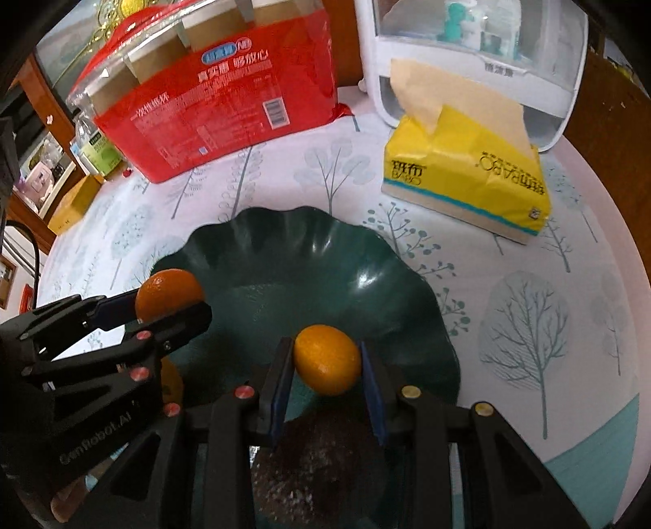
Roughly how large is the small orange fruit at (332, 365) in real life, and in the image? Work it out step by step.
True span ~ 3.6 cm
Opposite edges: (299, 332), (353, 386)
Span in pixels = sqrt((353 - 299)**2 + (386 - 332)**2) = 76 px
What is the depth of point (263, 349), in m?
0.149
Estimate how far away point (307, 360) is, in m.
0.107
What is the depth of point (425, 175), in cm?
15.8
